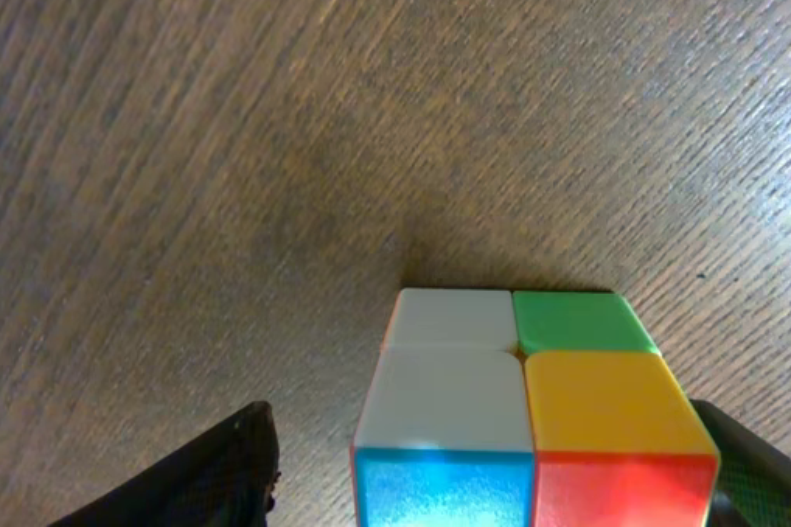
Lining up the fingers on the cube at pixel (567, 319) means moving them 2 centimeters to the right and 2 centimeters up.
